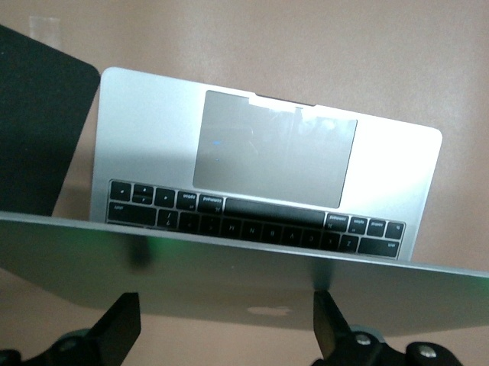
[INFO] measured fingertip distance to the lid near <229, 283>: 0.7 in
